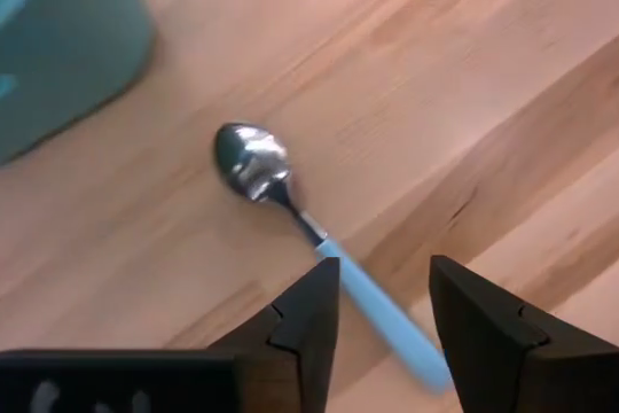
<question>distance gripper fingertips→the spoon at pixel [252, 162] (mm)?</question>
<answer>89 mm in a straight line.</answer>
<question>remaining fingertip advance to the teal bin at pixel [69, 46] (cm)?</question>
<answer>The teal bin at pixel [69, 46] is 3.9 cm ahead.</answer>
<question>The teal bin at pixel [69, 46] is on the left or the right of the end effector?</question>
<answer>Pretty sure it's left.</answer>
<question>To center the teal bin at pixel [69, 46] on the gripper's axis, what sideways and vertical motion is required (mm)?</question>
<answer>To center the teal bin at pixel [69, 46] on the tool axis, the gripper moves 107 mm left and 65 mm up.</answer>
